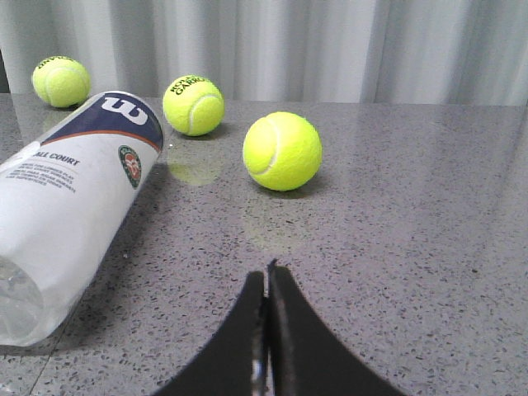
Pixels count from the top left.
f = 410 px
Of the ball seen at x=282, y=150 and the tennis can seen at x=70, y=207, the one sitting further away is the ball.
